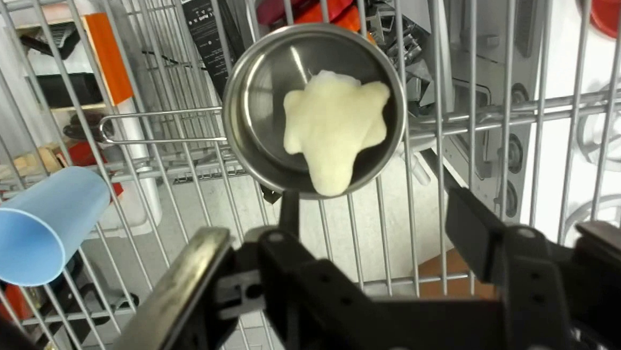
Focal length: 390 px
### Which is closer to the camera if you compare the white doll and the point at <546, 275>? Format: JSON
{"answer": "point at <546, 275>"}

### Checking: how far is the point at <543, 287> from my camera right now? I need it in cm. Round it. Format: JSON
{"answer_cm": 9}

### Can you tell how far the point at <270, 266> is from the camera? I need it in cm. Round it. Format: JSON
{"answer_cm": 11}

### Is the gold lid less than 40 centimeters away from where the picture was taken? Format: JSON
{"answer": null}

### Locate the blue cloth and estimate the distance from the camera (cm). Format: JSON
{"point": null, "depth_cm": null}

### Quick one: depth of the silver pot? I need it in cm. Round it. Format: JSON
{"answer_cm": 22}

